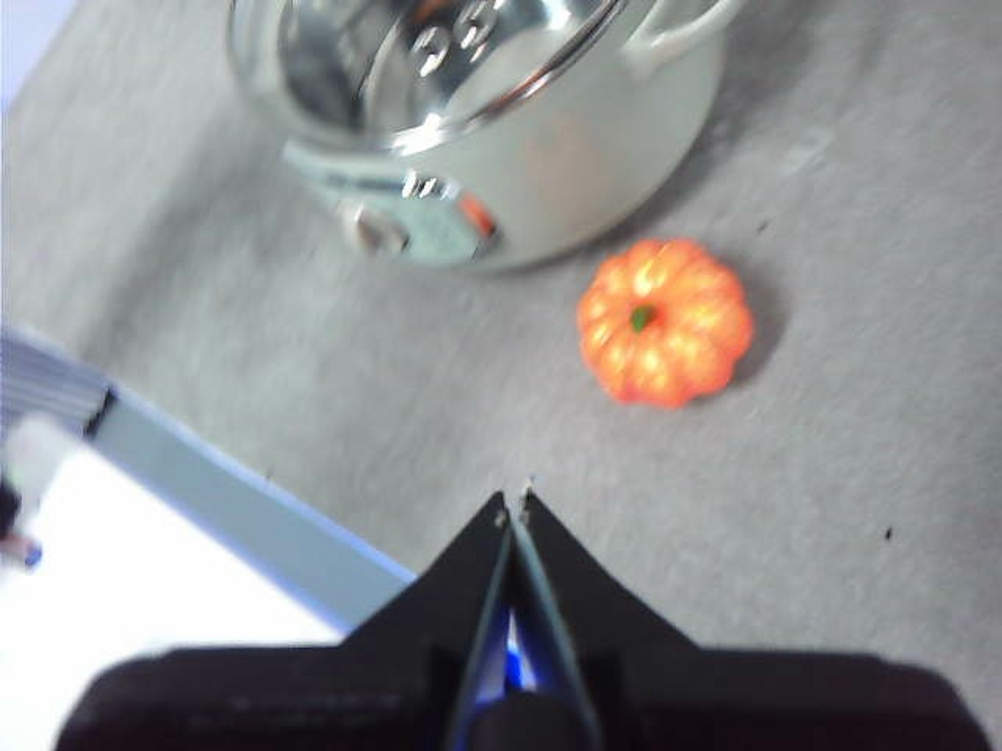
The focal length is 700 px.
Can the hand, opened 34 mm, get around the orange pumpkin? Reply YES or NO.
NO
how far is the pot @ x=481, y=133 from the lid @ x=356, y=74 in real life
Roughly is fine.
Approx. 195 mm
